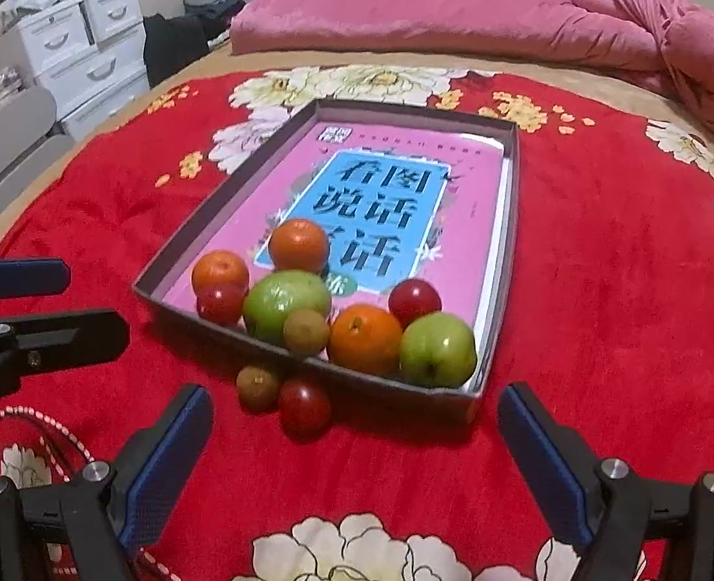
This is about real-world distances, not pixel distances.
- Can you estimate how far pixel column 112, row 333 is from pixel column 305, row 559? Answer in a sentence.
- My estimate is 13.3 cm.
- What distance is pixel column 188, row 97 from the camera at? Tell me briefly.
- Maybe 54.7 cm.
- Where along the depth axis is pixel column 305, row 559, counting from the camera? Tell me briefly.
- 15.6 cm or so.
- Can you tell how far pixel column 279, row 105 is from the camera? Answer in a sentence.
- It's 47.8 cm away.
